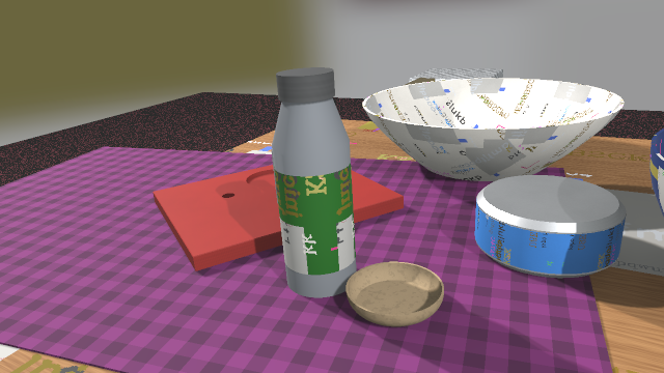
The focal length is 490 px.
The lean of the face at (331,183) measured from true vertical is 0 degrees.
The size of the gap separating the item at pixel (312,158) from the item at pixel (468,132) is 11.6 centimetres.
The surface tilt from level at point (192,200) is 0 degrees.
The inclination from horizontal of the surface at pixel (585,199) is 0 degrees.
